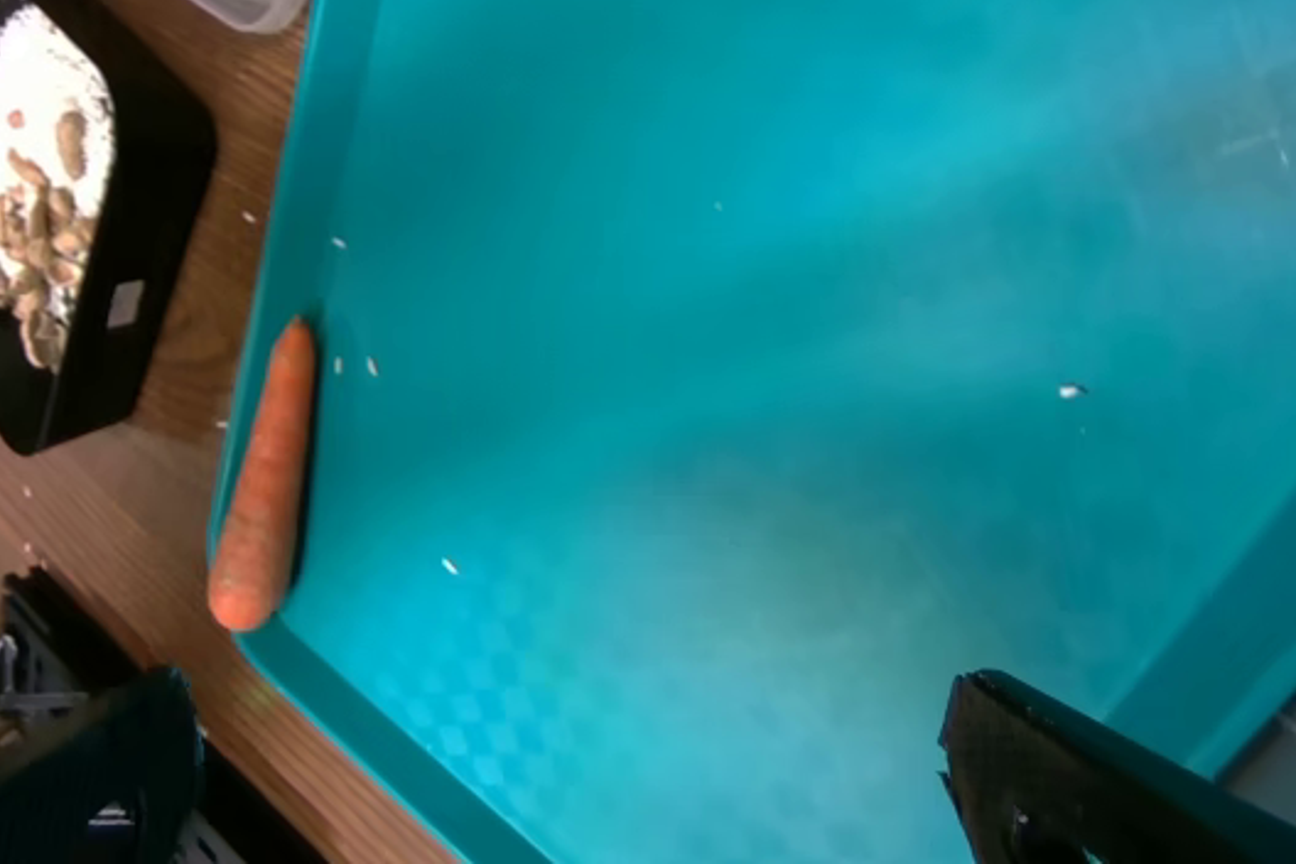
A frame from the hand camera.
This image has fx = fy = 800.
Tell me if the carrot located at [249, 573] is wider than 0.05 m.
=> No.
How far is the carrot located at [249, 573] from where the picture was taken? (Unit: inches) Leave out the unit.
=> 12.1
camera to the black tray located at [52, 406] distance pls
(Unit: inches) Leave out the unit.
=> 13.1
